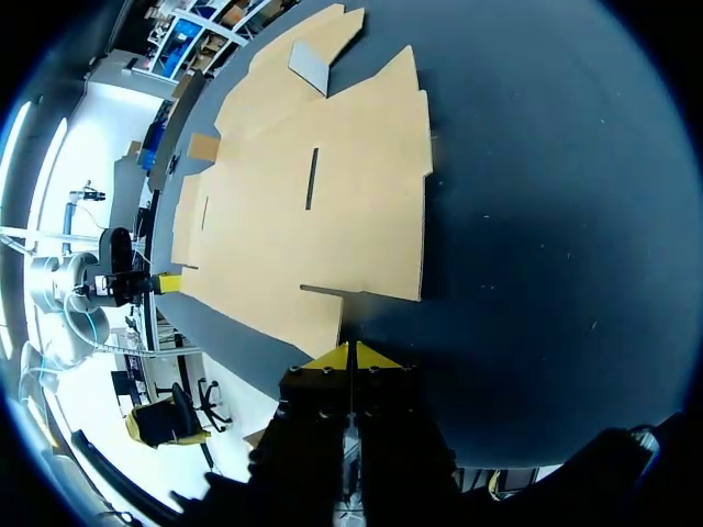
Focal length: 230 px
Q1. I'd like the distance from the camera to the cardboard at 320,187.
A1. The distance from the camera to the cardboard at 320,187 is 13.3 cm.

Q2. From this vantage point, how far off is the point at 413,119?
A2. Measured from the camera, the point at 413,119 is 10.2 cm away.

Q3. Is the point at 223,410 in front of the point at 309,310, as seen from the camera?
A3. No.

Q4. Let me know the depth of the point at 178,197.
A4. As far as I can tell, the point at 178,197 is 35.9 cm from the camera.

Q5. How far are the point at 374,247 and the cardboard at 320,187 from each other?
A5. In the real scene, the point at 374,247 and the cardboard at 320,187 are separated by 5.4 cm, point to point.

Q6. Give me the range from the camera to the point at 374,247.
A6. The point at 374,247 sits 10.9 cm from the camera.

Q7. Let me know the depth of the point at 387,246.
A7. The estimated depth of the point at 387,246 from the camera is 10.5 cm.

Q8. What depth does the camera see the point at 385,79 at?
A8. The point at 385,79 sits 11.3 cm from the camera.

